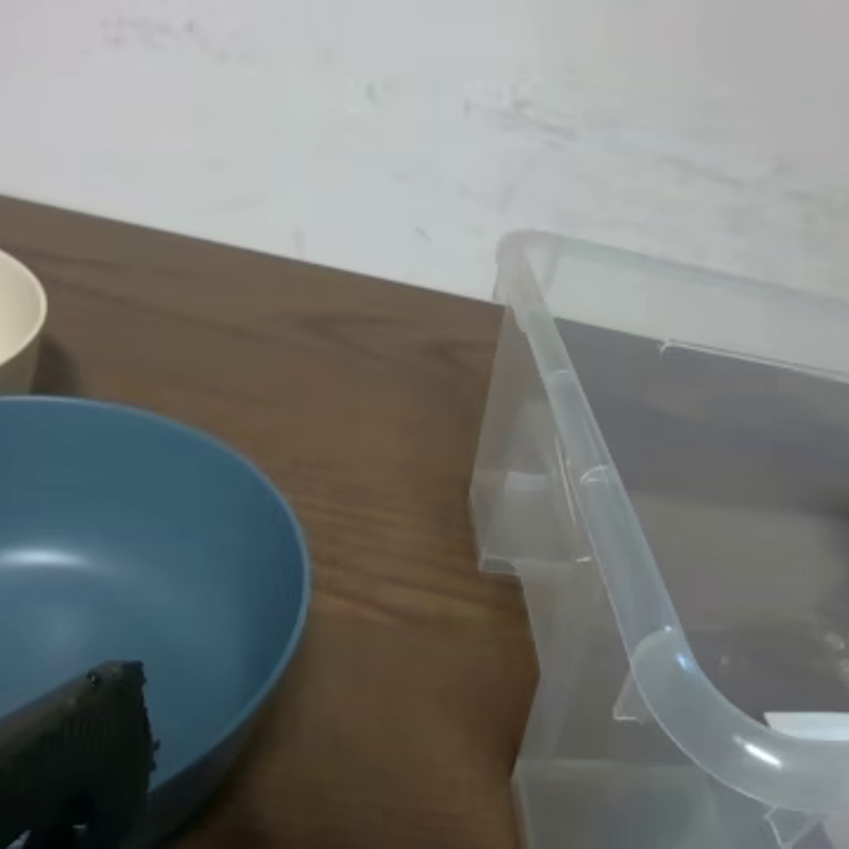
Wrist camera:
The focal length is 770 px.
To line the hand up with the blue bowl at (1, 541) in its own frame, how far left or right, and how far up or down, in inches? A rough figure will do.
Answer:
7 in left, 3 in down.
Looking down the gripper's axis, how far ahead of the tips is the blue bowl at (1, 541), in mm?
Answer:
158 mm.
